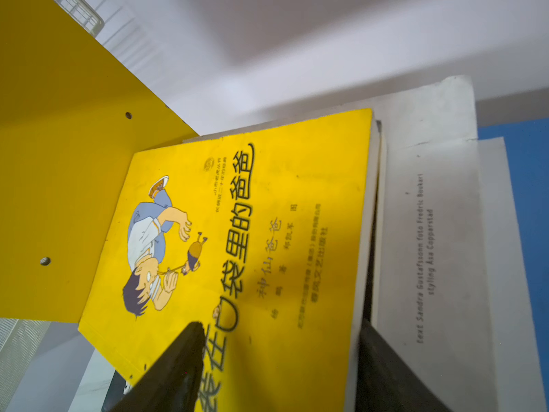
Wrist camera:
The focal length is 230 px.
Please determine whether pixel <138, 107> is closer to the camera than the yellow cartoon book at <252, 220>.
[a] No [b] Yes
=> a
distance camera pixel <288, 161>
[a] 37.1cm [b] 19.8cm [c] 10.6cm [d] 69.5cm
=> c
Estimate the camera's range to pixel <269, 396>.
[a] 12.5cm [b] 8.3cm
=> b
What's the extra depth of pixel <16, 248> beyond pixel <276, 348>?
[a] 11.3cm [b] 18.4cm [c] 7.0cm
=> c
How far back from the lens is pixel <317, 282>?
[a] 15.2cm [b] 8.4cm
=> b
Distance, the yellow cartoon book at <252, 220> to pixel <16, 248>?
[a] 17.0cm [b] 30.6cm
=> a
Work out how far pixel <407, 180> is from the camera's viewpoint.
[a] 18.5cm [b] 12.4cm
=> b
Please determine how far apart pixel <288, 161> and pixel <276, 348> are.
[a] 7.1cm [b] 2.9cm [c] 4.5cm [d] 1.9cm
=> a
